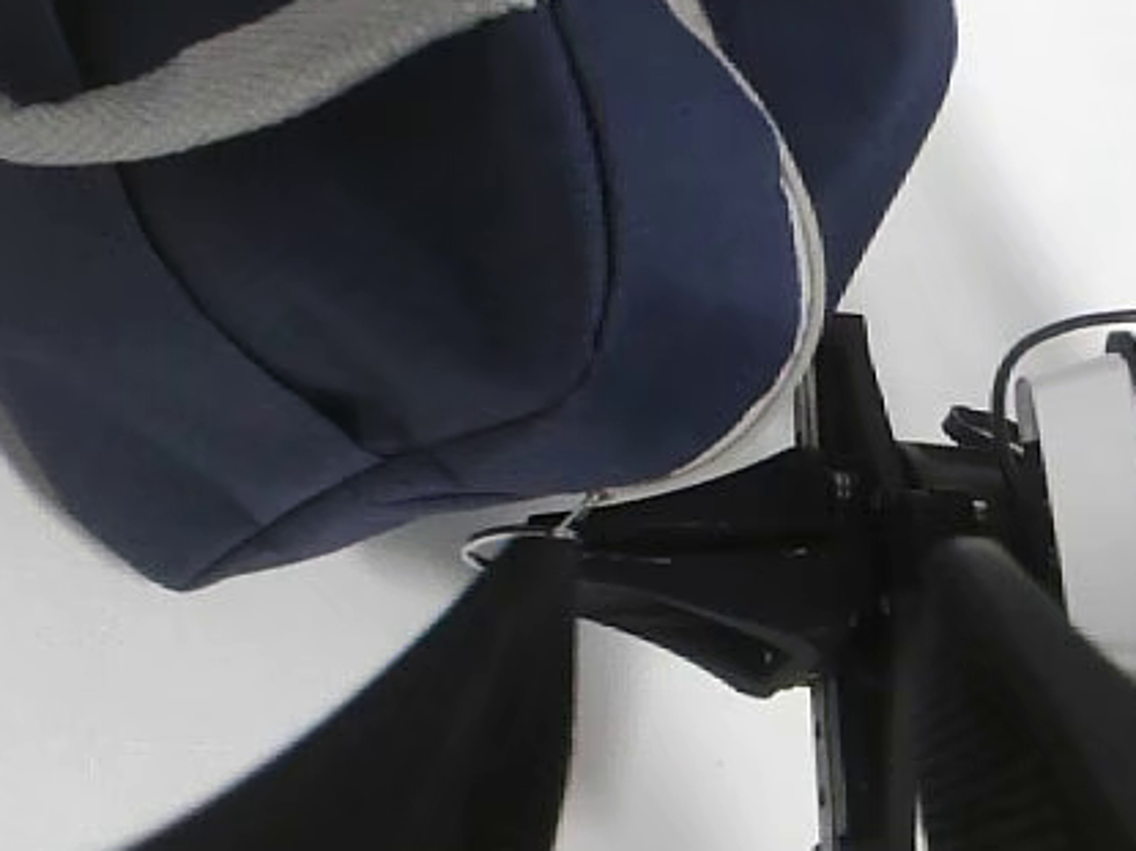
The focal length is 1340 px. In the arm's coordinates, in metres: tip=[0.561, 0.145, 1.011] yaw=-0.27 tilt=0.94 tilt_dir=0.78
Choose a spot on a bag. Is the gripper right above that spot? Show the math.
Bag: pixel (411, 201)
Going straight down, the gripper lands at: (132, 808)
Offset right in the image ~ -0.011 m (as if seen from straight overhead; perspective puts the point's pixel right of the landing spot)
Offset up in the image ~ 0.078 m
Image right, in the arm's axes = (cos(yaw), sin(yaw)) = (cos(-0.27), sin(-0.27)) = (0.964, -0.267)
Image up, in the arm's axes = (-sin(yaw), cos(yaw)) = (0.267, 0.964)
Move = offset right * image right + offset up * image up = -0.011 * (0.964, -0.267) + 0.078 * (0.267, 0.964) = (0.010, 0.078) m
Goal = tip + move = (0.561, 0.145) + (0.010, 0.078) = (0.571, 0.223) m
Length of the move = sqrt(0.010**2 + 0.078**2) = 0.079 m
Lined up (within 0.02 m)? 0.079 >= 0.02, so no
